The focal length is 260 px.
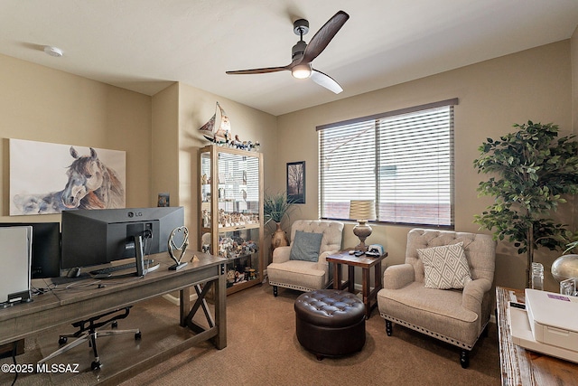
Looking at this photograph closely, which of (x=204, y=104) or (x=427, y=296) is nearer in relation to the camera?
(x=427, y=296)

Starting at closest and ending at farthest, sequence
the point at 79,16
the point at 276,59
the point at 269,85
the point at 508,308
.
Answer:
the point at 508,308 → the point at 79,16 → the point at 276,59 → the point at 269,85

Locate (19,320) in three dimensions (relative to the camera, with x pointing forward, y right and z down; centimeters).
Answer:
(136, -142, 67)

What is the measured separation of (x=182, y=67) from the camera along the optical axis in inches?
119

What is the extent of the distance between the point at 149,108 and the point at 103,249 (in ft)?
9.19

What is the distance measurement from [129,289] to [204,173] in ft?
6.68

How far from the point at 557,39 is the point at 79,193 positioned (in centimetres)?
541

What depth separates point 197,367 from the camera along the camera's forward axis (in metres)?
2.13

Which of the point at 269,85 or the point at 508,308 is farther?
the point at 269,85

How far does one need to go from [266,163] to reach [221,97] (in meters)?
1.34

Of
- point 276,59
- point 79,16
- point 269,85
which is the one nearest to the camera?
point 79,16

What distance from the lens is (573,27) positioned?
231 cm

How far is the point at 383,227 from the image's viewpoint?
3584mm

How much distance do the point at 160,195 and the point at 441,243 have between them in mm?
3622

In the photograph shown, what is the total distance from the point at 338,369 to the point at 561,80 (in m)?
3.38

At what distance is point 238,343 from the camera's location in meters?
2.47

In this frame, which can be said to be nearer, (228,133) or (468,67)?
(468,67)

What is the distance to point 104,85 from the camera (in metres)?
3.47

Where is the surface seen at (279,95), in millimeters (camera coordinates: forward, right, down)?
(3916, -143, -1471)

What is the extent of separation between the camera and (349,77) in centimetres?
331

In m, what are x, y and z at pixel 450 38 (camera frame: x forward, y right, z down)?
(2.47, 1.53, -1.47)

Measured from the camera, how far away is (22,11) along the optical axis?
208 centimetres

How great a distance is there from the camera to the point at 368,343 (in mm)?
2455
